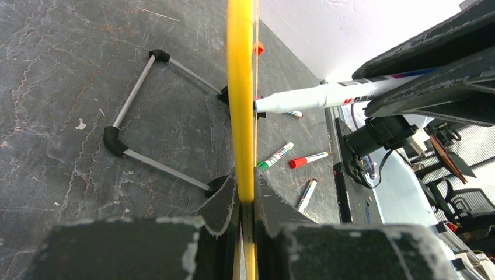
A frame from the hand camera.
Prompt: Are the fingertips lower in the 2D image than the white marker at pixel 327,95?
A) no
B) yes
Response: B

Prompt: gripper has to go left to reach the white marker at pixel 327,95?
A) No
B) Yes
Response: A

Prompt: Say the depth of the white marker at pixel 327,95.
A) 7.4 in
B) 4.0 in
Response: B

